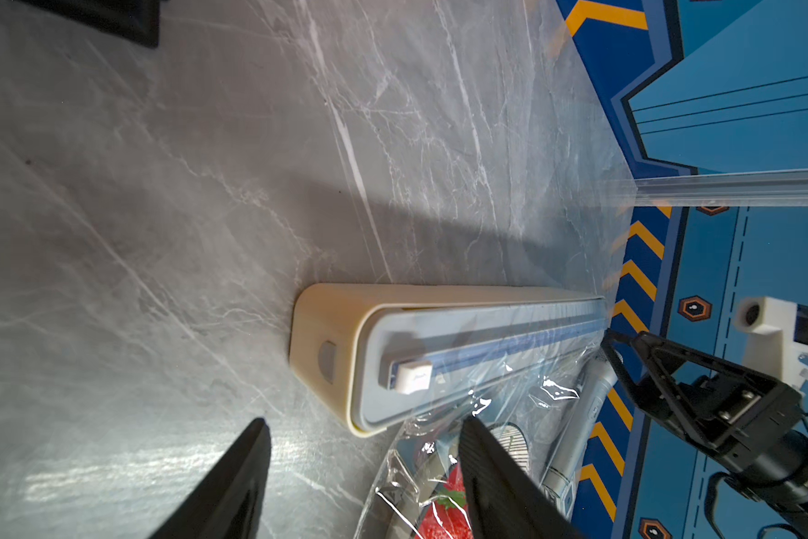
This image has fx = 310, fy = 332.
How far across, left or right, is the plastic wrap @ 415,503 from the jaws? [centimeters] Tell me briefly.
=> Estimate: 3.1 centimetres right.
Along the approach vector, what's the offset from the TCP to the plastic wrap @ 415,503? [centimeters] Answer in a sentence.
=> It's 4.8 centimetres.
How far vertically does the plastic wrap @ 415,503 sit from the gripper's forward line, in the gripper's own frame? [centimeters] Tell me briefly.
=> A correction of 13.2 centimetres down.
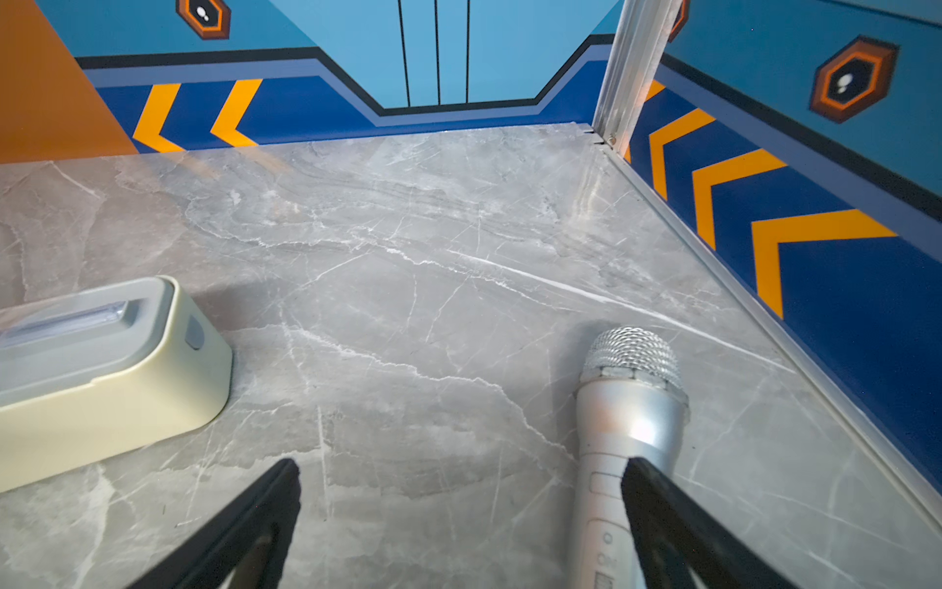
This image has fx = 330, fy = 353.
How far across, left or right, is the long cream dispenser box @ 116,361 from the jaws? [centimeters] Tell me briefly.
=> Estimate: 14.1 centimetres left.
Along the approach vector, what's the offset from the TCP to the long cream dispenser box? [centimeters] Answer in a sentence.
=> It's 4.4 centimetres.
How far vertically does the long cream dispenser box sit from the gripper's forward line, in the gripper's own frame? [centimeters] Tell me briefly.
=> A correction of 0.3 centimetres up.
